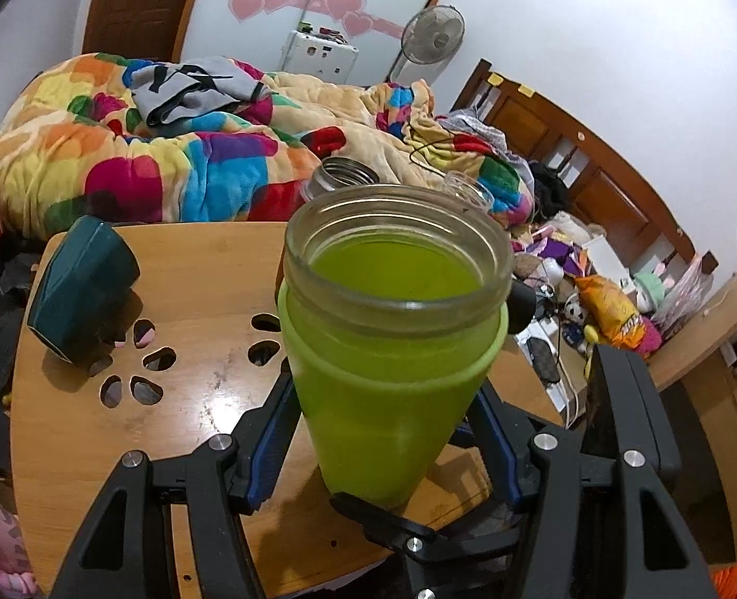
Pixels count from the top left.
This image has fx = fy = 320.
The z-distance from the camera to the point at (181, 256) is 26.8 cm.
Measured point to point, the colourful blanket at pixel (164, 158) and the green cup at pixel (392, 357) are 51.0 cm apart.
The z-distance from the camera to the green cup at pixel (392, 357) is 6.5 cm.
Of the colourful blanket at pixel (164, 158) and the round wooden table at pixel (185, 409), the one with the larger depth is the colourful blanket.
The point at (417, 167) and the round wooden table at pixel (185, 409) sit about 75.9 cm from each other.
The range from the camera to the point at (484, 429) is 8.8 cm.
